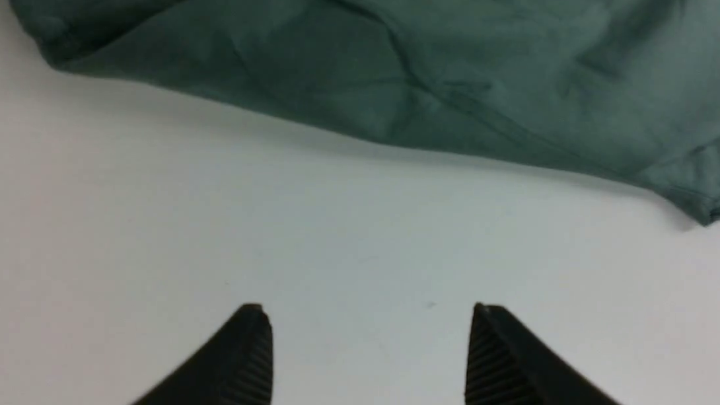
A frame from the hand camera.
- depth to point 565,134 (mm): 289
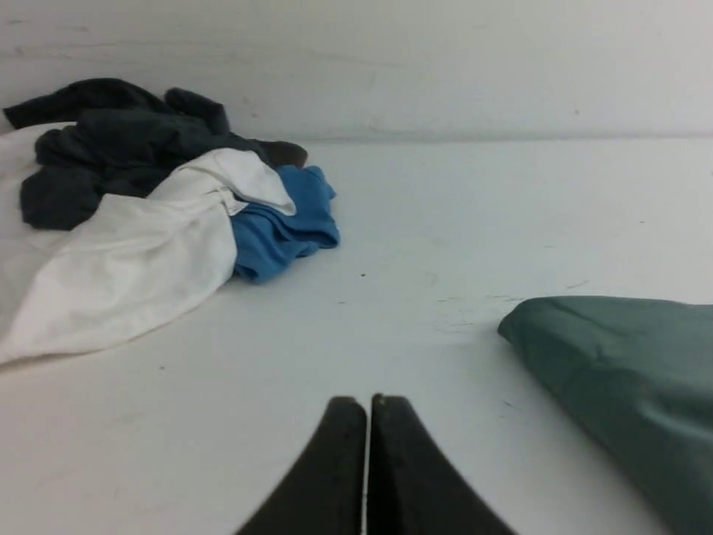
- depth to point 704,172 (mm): 769
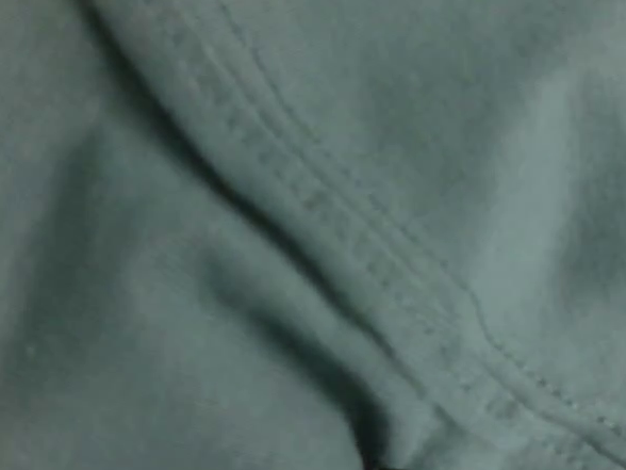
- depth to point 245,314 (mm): 115
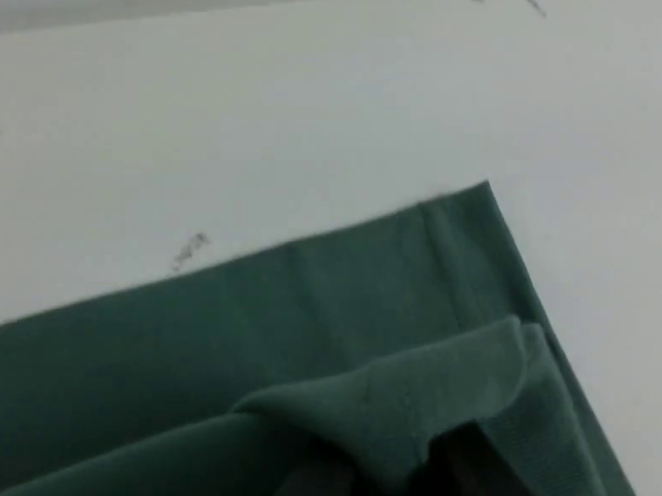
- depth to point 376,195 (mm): 228
